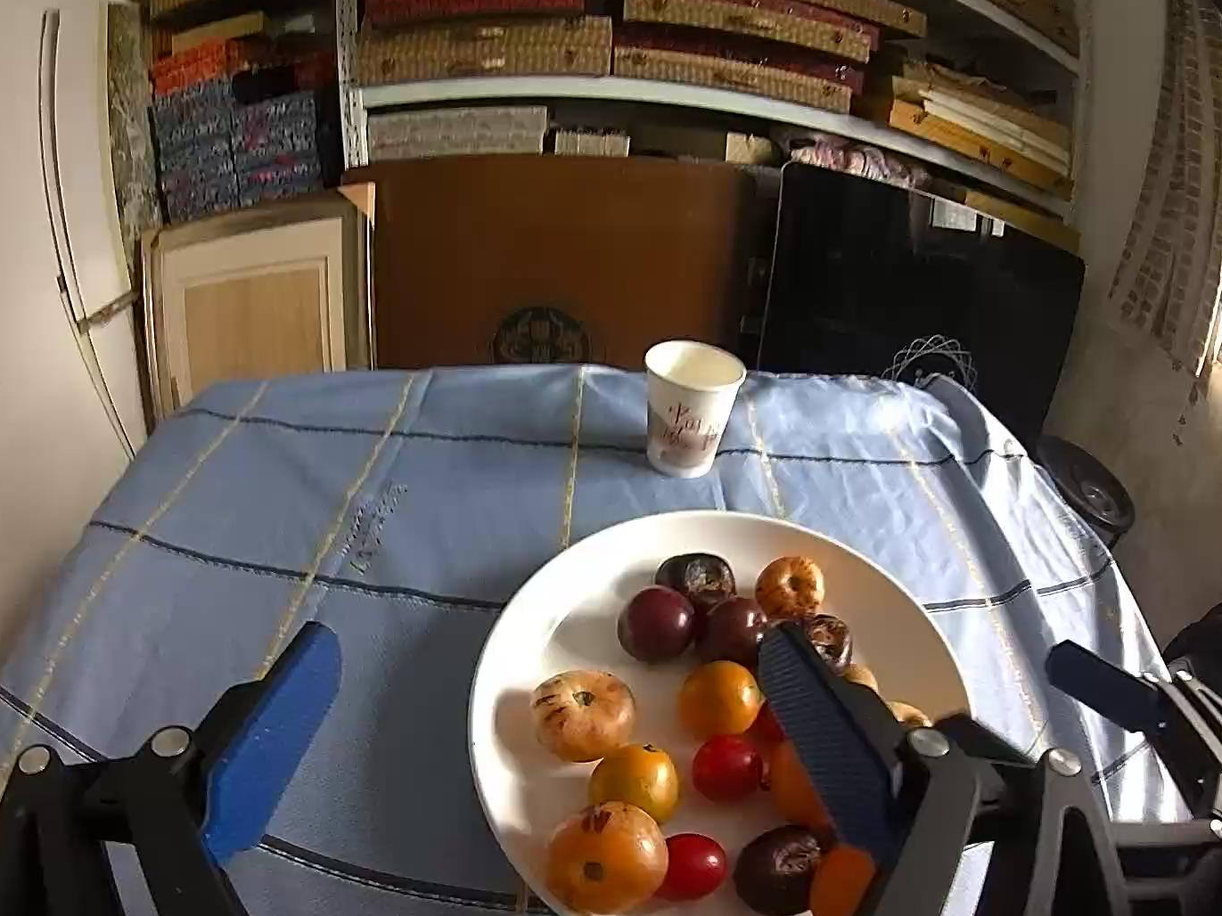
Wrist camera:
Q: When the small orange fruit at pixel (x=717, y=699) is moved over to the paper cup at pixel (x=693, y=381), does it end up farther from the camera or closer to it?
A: farther
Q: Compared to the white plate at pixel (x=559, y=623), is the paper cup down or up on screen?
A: up
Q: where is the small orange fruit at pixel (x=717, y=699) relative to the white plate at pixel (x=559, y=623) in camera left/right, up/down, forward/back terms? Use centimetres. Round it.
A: right: 7 cm, down: 2 cm, back: 6 cm
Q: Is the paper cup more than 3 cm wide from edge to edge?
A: yep
